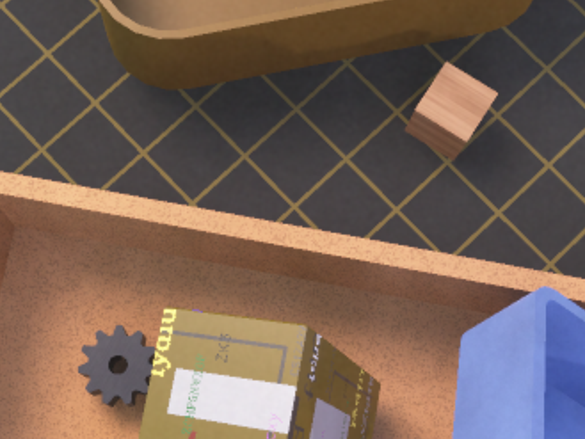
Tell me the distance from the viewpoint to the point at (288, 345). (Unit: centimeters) 40.2 cm.
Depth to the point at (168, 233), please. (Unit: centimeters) 52.6 cm.
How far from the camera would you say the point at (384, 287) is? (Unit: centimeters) 55.9 cm.
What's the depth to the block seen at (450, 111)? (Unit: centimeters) 57.5 cm.
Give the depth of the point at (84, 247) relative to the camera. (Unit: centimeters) 57.4 cm.
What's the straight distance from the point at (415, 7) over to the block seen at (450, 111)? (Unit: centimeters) 5.9 cm.
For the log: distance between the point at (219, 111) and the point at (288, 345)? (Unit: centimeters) 23.4 cm.
